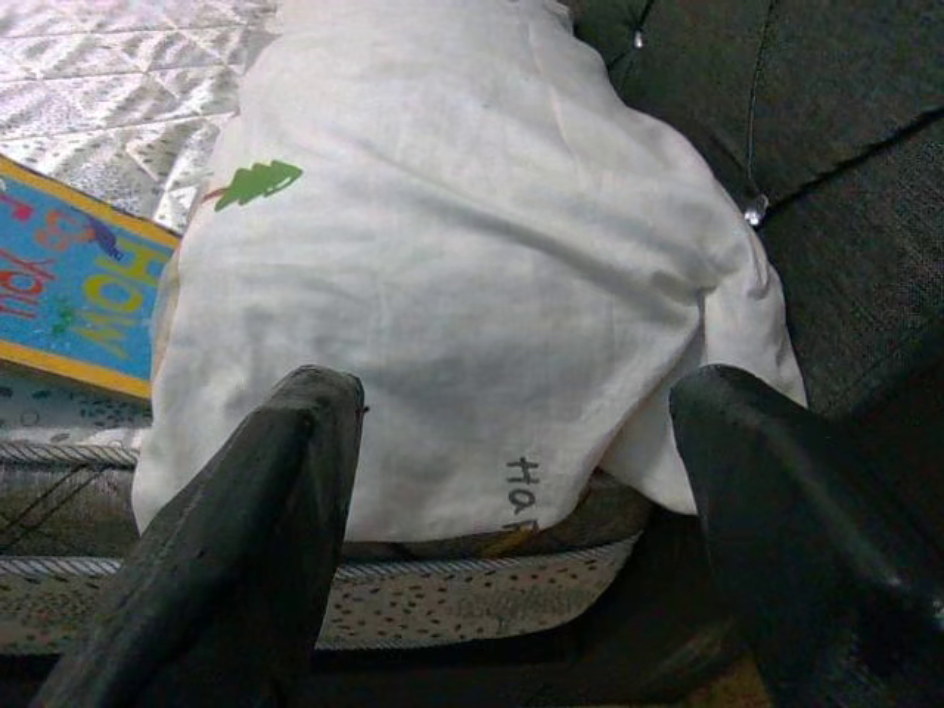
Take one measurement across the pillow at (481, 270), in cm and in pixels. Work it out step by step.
True size ≈ 29.5 cm
Edges: (173, 270), (772, 270)
Apparent size = 772 − 173 = 599 px
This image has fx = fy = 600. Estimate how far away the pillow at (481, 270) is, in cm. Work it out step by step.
Depth = focal length × true size / apparent size = 600 × 29.5 / 599 = 29.5 cm
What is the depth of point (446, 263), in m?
0.279
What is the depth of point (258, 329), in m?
0.285
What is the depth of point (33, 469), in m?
0.307
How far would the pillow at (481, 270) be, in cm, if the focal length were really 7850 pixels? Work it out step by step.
Depth = focal length × true size / apparent size = 7850 × 29.5 / 599 = 386.6 cm
